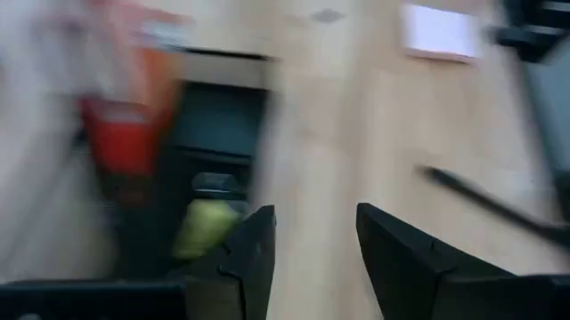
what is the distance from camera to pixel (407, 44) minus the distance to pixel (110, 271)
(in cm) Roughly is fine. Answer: About 11cm
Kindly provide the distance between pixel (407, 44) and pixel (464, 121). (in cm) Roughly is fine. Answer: About 11cm
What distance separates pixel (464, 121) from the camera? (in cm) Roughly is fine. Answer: About 29cm
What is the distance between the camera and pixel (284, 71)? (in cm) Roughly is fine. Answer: About 31cm
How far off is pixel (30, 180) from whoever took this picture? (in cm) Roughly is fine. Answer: About 25cm
